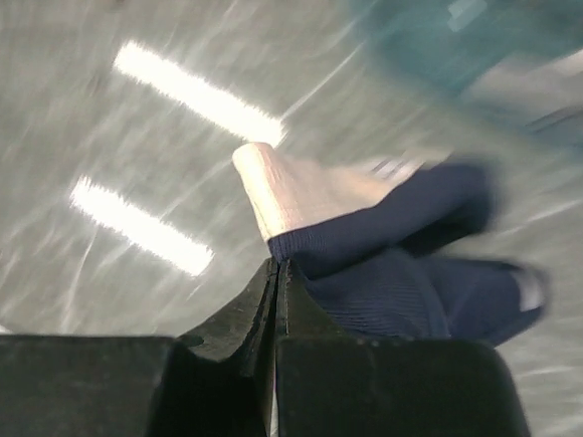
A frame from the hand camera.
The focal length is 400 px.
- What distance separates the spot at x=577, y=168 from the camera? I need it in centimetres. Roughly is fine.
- 36 centimetres.
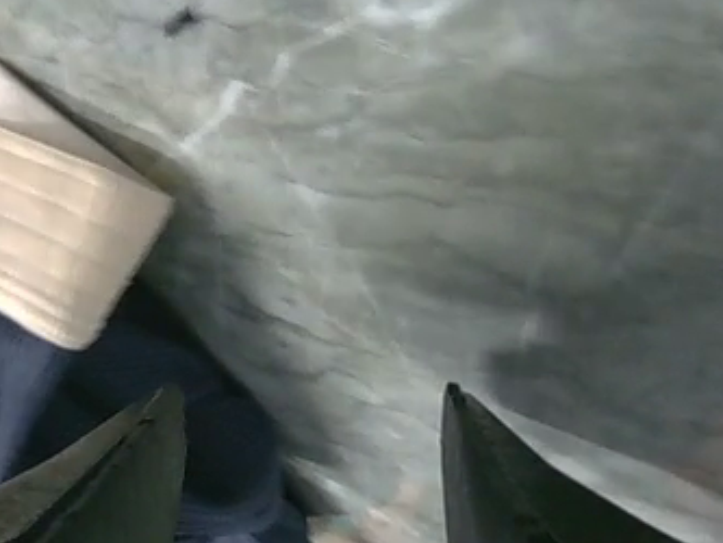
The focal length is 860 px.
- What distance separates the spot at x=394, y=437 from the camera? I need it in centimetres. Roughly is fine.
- 19 centimetres.
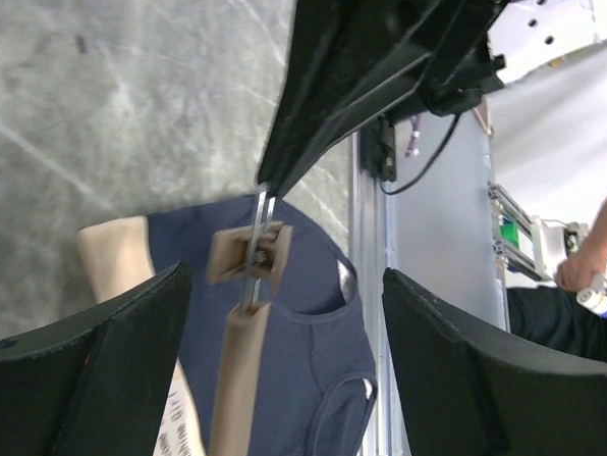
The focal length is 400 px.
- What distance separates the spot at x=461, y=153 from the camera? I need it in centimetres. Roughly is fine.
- 75 centimetres.
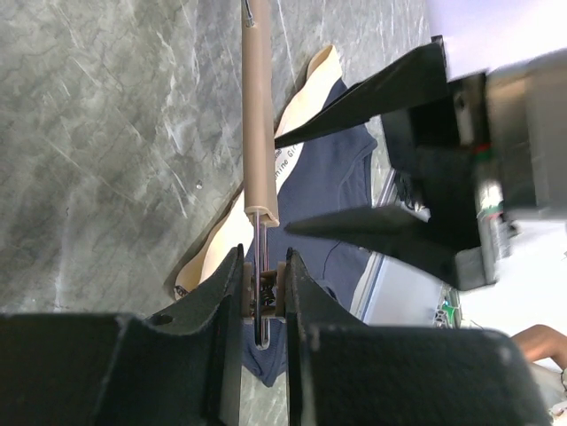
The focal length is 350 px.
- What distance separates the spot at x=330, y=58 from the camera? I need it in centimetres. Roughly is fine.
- 33 centimetres.
